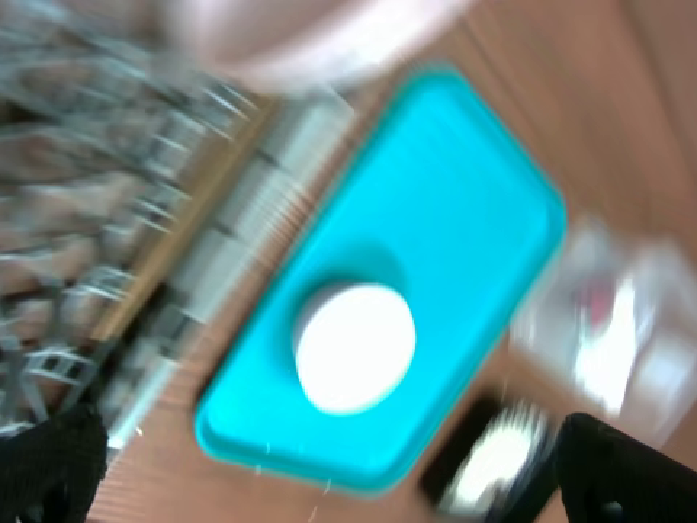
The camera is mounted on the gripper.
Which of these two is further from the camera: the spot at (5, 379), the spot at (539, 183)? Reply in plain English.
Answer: The spot at (539, 183) is the farther one.
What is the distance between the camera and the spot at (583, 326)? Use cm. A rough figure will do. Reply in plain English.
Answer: Roughly 67 cm from the viewpoint.
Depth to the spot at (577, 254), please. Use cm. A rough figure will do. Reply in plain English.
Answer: About 62 cm from the camera.
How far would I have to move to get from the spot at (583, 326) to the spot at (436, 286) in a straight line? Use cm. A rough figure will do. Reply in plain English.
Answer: They're about 28 cm apart.
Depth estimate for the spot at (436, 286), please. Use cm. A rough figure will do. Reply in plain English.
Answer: The spot at (436, 286) sits about 52 cm away.
